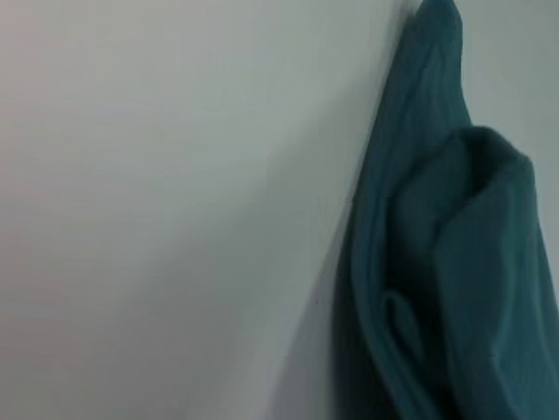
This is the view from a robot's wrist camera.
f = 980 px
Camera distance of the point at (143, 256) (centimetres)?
Roughly 17.9 cm.
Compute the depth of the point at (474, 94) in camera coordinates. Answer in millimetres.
Maybe 383 mm.
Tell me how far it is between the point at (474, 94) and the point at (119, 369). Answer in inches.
It's about 9.8 in.
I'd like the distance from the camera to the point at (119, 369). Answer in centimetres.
16.9 cm, roughly.
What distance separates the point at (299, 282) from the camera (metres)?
It's roughly 0.230 m from the lens.
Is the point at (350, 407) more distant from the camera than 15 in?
no
